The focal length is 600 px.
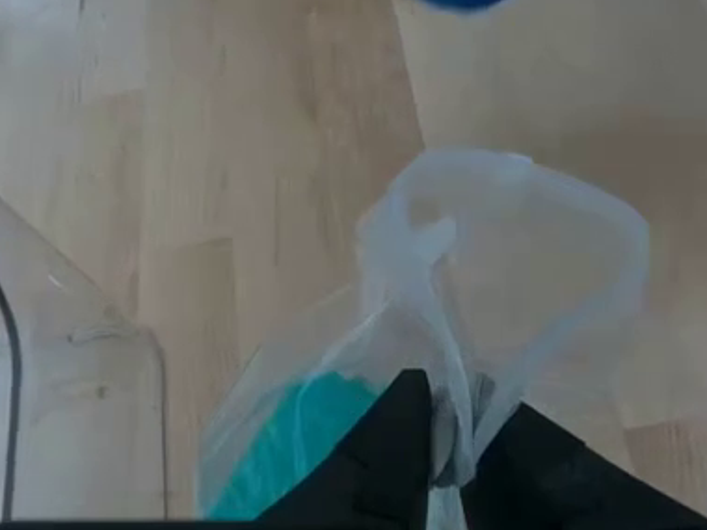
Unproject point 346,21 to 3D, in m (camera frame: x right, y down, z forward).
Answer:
(-0.003, -0.118, 0.299)

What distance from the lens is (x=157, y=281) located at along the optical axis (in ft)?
0.848

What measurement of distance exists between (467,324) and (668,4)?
0.553 ft

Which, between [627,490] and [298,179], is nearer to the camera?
[627,490]

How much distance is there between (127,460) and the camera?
0.740 feet

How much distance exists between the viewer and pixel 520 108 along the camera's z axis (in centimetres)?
25.1

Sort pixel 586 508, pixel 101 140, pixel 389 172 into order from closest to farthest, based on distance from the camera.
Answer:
pixel 586 508, pixel 389 172, pixel 101 140

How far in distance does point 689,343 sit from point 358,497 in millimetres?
173

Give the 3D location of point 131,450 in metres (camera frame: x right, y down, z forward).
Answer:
(-0.083, 0.070, 0.227)

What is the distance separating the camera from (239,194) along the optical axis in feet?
0.880

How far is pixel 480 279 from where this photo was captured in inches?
8.70

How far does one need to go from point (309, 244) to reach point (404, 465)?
18.4cm

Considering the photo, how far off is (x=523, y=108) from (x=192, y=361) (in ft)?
0.556

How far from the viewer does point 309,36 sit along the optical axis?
0.989 feet

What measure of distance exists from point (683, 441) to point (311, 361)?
128 millimetres

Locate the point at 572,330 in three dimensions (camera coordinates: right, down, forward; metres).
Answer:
(0.075, 0.022, 0.203)

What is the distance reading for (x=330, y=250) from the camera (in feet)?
0.801

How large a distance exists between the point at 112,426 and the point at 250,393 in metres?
0.057

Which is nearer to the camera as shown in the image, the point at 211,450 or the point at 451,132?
the point at 211,450

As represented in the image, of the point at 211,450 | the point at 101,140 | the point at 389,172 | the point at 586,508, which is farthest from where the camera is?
the point at 101,140

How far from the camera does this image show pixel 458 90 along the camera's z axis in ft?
0.866

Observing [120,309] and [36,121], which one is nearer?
[120,309]

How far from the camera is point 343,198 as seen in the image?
0.254 metres
